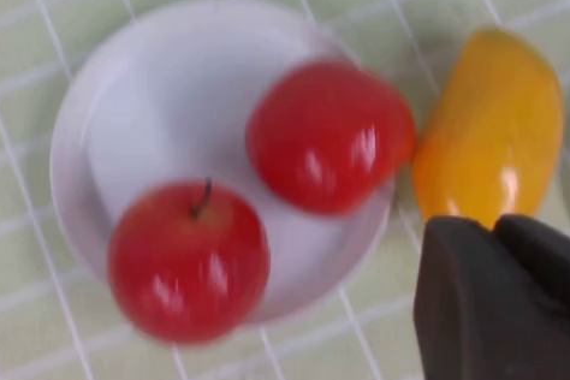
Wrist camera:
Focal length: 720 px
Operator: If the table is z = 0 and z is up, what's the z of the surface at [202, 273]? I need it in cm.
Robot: 7.7
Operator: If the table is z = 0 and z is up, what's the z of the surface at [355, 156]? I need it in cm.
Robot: 7.5
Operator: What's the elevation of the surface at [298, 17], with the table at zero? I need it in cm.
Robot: 1.6
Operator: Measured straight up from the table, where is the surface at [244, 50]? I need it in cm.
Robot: 0.0
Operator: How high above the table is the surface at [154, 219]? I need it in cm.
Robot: 7.4
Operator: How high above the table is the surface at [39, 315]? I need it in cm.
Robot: 0.0
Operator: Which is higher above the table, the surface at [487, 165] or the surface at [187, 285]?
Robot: surface at [187, 285]
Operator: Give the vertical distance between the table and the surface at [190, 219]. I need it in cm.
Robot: 7.5
